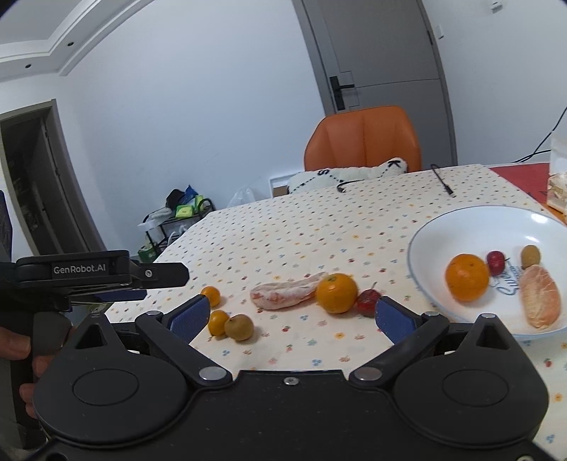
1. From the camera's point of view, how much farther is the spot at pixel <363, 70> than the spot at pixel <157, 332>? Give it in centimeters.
roughly 138.4 cm
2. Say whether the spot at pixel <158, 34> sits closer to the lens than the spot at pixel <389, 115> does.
no
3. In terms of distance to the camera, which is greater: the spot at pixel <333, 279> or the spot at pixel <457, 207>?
the spot at pixel <457, 207>
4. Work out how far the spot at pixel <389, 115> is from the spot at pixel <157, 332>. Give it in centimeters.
roughly 103.7 cm
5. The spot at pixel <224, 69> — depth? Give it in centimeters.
roughly 158.5 cm
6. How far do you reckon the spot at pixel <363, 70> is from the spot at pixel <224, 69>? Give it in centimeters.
roughly 96.4 cm
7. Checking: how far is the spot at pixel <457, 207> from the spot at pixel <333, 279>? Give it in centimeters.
roughly 26.9 cm
